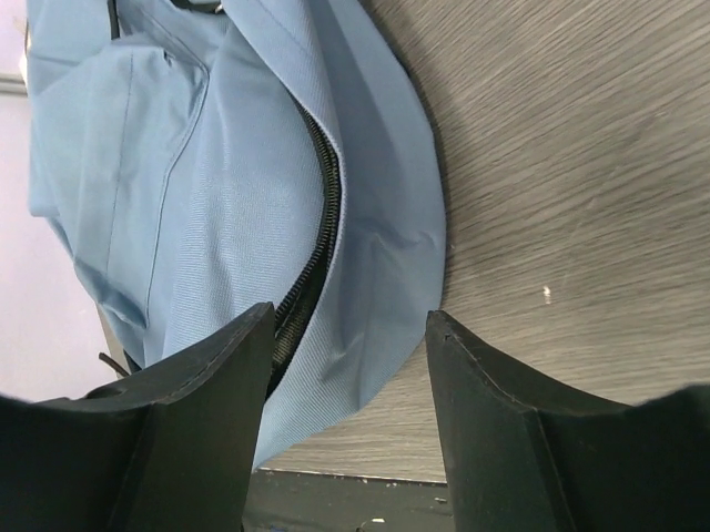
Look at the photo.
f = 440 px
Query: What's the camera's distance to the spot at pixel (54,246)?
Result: 763 mm
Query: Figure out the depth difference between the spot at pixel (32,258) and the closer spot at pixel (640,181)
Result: 572 mm
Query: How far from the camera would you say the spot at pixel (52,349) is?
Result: 718 mm
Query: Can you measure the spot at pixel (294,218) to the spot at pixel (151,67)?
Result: 165 mm
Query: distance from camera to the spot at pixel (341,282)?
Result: 185 mm
